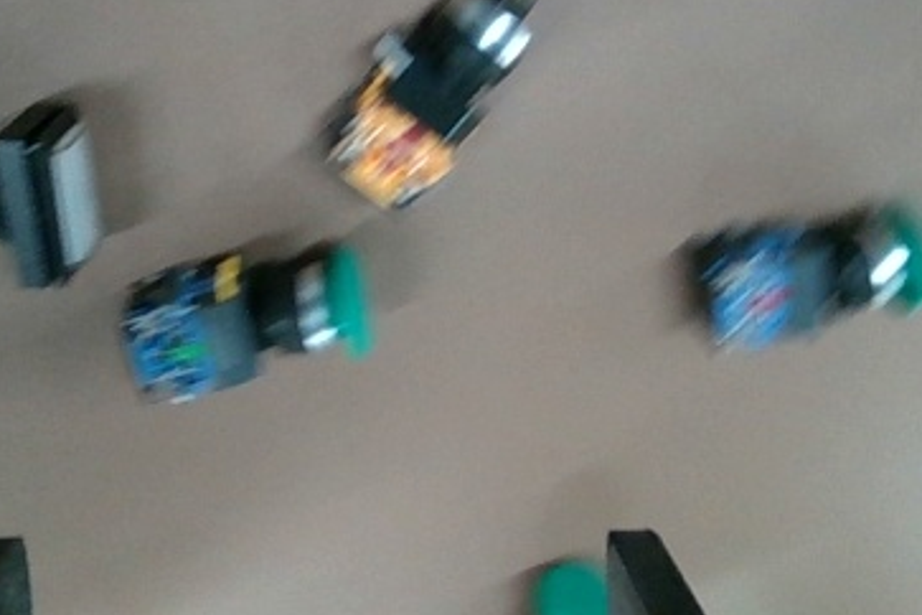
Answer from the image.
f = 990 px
### Report the horizontal and vertical correction that brings the gripper in line with the green-capped buttons at (240, 316). No need to be exact. Use a full sentence.
To point right at the green-capped buttons at (240, 316), I need to shift 0.03 meters to the left and 0.00 meters up.

### how far till the fingertips are even with the green-capped buttons at (240, 316)
No need to be exact. Use a full sentence.
The approach-axis offset between the TCP and the green-capped buttons at (240, 316) is 0.15 meters.

